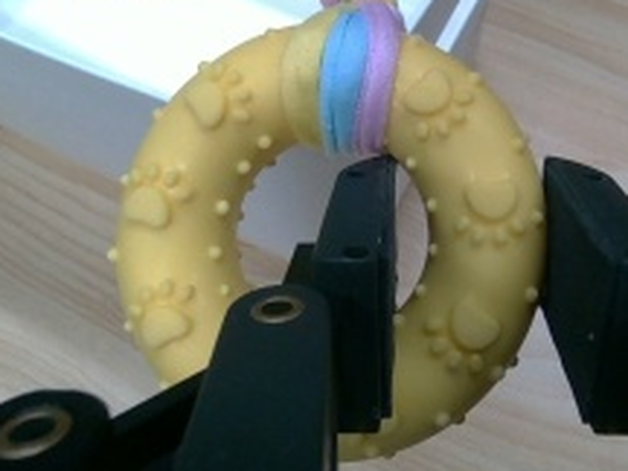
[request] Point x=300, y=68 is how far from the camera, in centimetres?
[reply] 9 cm or so.
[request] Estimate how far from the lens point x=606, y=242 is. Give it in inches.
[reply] Looks like 3 in.
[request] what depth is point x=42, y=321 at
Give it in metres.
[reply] Its depth is about 0.31 m.
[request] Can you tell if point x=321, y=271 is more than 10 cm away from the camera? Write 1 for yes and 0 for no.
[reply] 0
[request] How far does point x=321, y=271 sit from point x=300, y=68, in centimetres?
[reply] About 4 cm, straight-line.
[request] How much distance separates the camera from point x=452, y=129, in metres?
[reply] 0.09 m, roughly.
